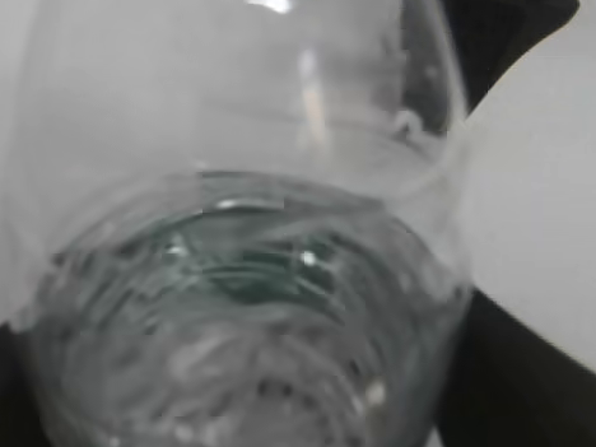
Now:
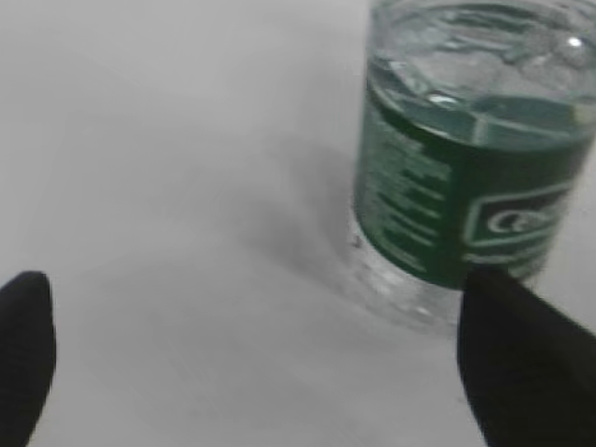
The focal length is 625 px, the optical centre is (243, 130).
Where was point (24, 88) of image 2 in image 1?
out of view
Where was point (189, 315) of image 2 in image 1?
out of view
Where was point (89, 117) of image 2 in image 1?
out of view
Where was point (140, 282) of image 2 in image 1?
out of view
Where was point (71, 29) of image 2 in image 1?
out of view
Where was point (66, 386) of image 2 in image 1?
out of view
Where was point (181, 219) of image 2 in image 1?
out of view
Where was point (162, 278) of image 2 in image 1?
out of view
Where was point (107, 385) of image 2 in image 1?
out of view
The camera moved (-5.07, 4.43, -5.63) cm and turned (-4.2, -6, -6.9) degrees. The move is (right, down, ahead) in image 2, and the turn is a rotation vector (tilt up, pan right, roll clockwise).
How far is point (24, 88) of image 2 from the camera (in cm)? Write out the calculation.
Match in image 1: out of view, so can't triangulate
Depth: about 29.3 cm
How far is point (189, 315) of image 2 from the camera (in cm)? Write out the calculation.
Match in image 1: out of view, so can't triangulate
Depth: about 20.3 cm
